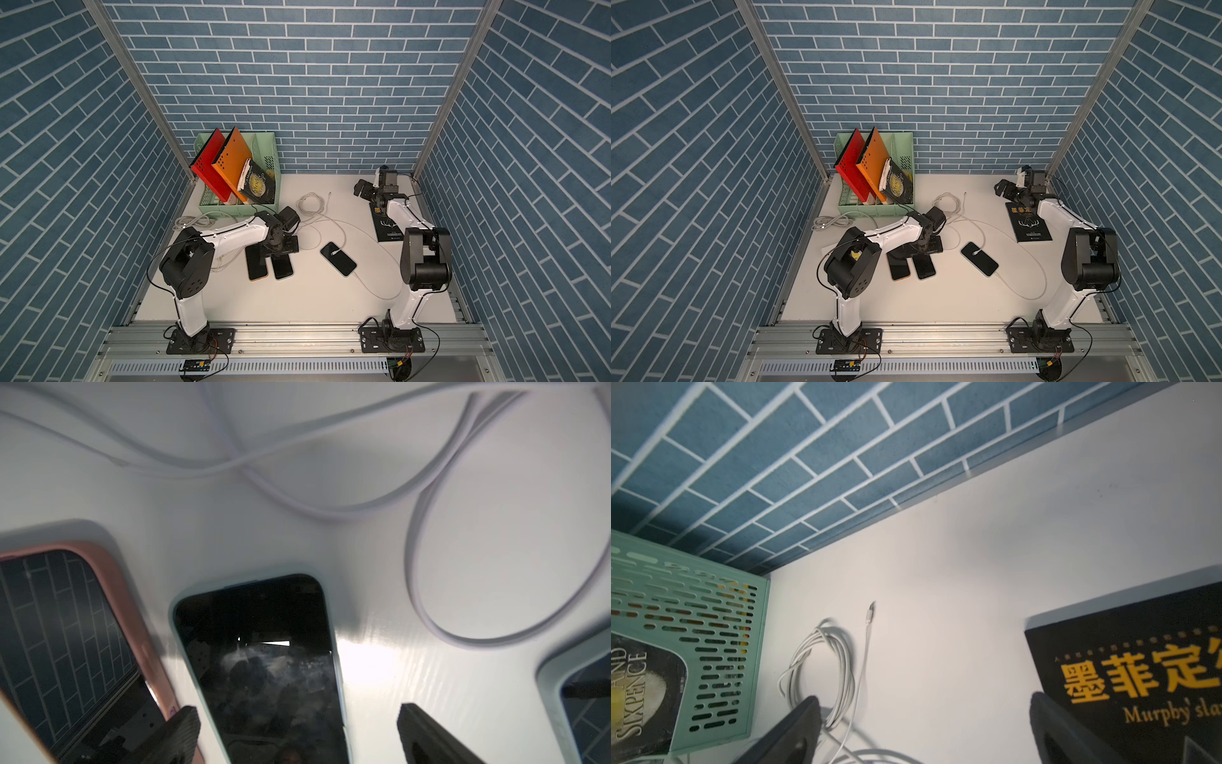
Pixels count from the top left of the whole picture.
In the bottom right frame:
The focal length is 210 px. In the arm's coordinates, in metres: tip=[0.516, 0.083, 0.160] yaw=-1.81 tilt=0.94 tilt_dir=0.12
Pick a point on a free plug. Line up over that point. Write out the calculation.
Free plug: pixel (870, 611)
Where the gripper would land: (982, 686)
Error right in the picture ~ -0.146 m
Error up in the picture ~ 0.086 m
Picture right, in the arm's axes = (cos(yaw), sin(yaw)) = (cos(-1.81), sin(-1.81)) = (-0.237, -0.972)
Picture up, in the arm's axes = (-sin(yaw), cos(yaw)) = (0.972, -0.237)
Move = error right * picture right + error up * picture up = -0.146 * (-0.237, -0.972) + 0.086 * (0.972, -0.237) = (0.118, 0.122) m
Goal = tip + move = (0.516, 0.083) + (0.118, 0.122) = (0.634, 0.205) m
Distance to move = sqrt(0.118**2 + 0.122**2) = 0.170 m
Lined up before the move (within 0.02 m)? 0.170 >= 0.02, so no
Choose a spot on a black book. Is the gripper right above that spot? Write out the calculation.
Black book: pixel (1140, 679)
Where the gripper would land: (982, 686)
Error right in the picture ~ 0.122 m
Error up in the picture ~ 0.008 m
Picture right, in the arm's axes = (cos(yaw), sin(yaw)) = (cos(-1.81), sin(-1.81)) = (-0.237, -0.972)
Picture up, in the arm's axes = (-sin(yaw), cos(yaw)) = (0.972, -0.237)
Move = error right * picture right + error up * picture up = 0.122 * (-0.237, -0.972) + 0.008 * (0.972, -0.237) = (-0.021, -0.120) m
Goal = tip + move = (0.516, 0.083) + (-0.021, -0.120) = (0.495, -0.037) m
Distance to move = sqrt((-0.021)**2 + (-0.120)**2) = 0.122 m
Lined up (within 0.02 m)? 0.122 >= 0.02, so no
